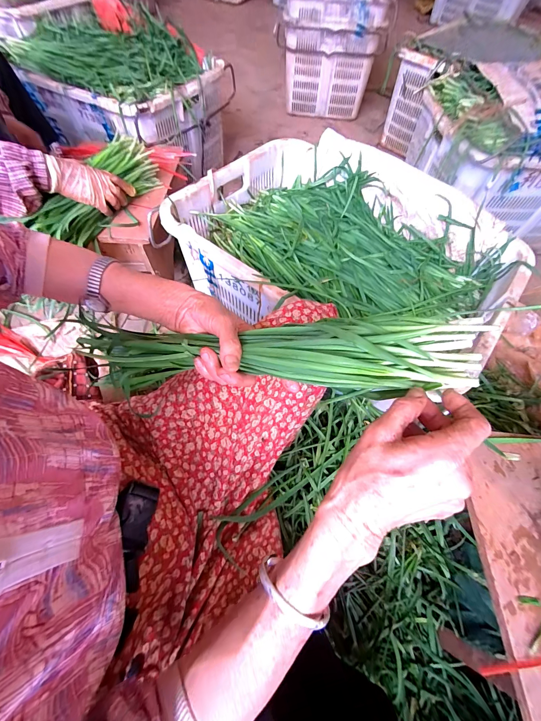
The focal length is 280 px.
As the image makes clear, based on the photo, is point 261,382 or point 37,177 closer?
point 261,382

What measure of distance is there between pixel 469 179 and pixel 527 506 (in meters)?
0.891

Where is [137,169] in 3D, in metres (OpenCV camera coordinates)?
(-0.353, -0.507, 0.755)

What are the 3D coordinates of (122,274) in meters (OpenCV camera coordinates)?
(-0.170, -0.099, 0.326)

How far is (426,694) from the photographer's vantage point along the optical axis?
53.1 cm

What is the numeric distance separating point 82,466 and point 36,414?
0.177ft

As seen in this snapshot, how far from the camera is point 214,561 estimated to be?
385 mm

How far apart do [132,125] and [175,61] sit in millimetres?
450

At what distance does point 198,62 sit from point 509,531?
1.568 metres

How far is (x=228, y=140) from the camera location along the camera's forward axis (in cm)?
155.2

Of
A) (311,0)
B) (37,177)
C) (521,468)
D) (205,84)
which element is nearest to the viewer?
(521,468)

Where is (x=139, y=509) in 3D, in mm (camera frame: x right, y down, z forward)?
(-133, 153, 290)

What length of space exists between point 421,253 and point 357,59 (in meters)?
1.414

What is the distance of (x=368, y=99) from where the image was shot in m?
1.897

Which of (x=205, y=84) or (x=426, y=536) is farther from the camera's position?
(x=205, y=84)

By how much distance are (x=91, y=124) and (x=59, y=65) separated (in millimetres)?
181

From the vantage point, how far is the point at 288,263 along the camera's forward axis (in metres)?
0.635

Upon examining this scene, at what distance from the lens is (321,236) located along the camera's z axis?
2.201 feet

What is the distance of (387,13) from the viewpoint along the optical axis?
1.260 metres

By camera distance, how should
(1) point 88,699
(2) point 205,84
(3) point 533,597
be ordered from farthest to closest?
(2) point 205,84, (3) point 533,597, (1) point 88,699

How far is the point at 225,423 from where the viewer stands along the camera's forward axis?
0.403 metres

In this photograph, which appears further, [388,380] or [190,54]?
[190,54]

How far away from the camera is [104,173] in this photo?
68.1cm
